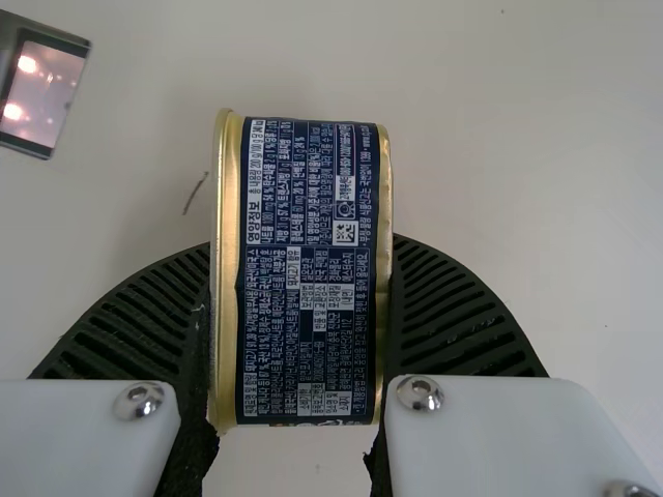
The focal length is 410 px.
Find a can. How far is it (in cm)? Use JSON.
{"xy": [303, 249], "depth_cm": 10.6}
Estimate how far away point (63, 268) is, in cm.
20.4
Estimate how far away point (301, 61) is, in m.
0.210
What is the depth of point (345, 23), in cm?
21.0
